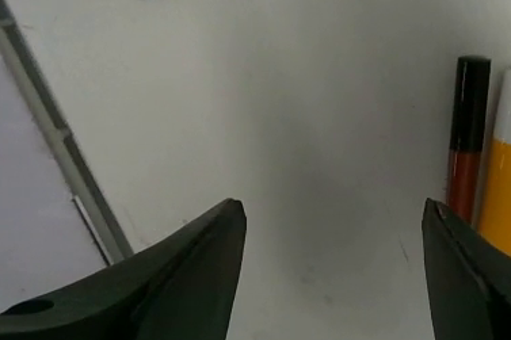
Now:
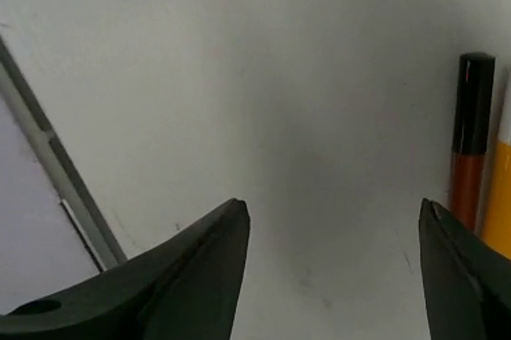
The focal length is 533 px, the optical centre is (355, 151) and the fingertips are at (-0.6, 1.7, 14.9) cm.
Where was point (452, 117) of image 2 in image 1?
[450, 117]
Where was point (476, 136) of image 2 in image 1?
[473, 134]
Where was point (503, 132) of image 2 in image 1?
[498, 130]
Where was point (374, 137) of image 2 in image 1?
[376, 137]
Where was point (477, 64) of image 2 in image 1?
[474, 66]
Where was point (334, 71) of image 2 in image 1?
[337, 73]
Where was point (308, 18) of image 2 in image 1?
[314, 22]
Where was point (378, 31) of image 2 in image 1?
[381, 35]
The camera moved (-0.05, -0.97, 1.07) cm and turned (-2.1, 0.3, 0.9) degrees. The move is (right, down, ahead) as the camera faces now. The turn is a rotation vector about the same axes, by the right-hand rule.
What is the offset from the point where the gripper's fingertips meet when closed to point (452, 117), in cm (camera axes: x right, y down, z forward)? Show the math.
Same point in image 1: (450, 117)
Lens distortion: small
With the camera's turn undone = (450, 117) rotated by (2.1, -0.3, -0.9) degrees = (447, 96)
Parallax in y = 96 - 117 = -21 px
Pixels from centre = 96 - 151 = -55 px
Depth = (focal length * move down - pixels from centre * move ahead) / parallax = (533 * (-0.97) - (-55) * 1.07) / (-21) = (-517.01 - (-58.85)) / (-21) = -458.16 / (-21) = 21.8 cm
Right of the camera = (x - centre x) * depth / focal length = (452 - 355) * 21.8 / 533 = 4.0 cm
Down from the camera = (y - centre y) * depth / focal length = (117 - 151) * 21.8 / 533 = -1.4 cm
Offset = (right, down, depth) - fingertips = (4.0, -1.4, 21.8) - (-0.6, 1.7, 14.9) = (4.6, -3.1, 6.9) cm
If I closed now, would that point be between the fingertips? no
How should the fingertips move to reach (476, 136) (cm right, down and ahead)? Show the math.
Same point in image 1: (473, 134)
Lens distortion: small
With the camera's turn undone = (473, 134) rotated by (2.1, -0.3, -0.9) degrees = (470, 113)
Parallax in y = 113 - 136 = -23 px
Pixels from centre = 113 - 151 = -38 px
Depth = (focal length * move down - pixels from centre * move ahead) / parallax = (533 * (-0.97) - (-38) * 1.07) / (-23) = (-517.01 - (-40.66)) / (-23) = -476.35 / (-23) = 20.7 cm
Right of the camera = (x - centre x) * depth / focal length = (476 - 355) * 20.7 / 533 = 4.7 cm
Down from the camera = (y - centre y) * depth / focal length = (136 - 151) * 20.7 / 533 = -0.6 cm
Offset = (right, down, depth) - fingertips = (4.7, -0.6, 20.7) - (-0.6, 1.7, 14.9) = (5.3, -2.3, 5.8) cm
If I closed now, would that point be between the fingertips? no
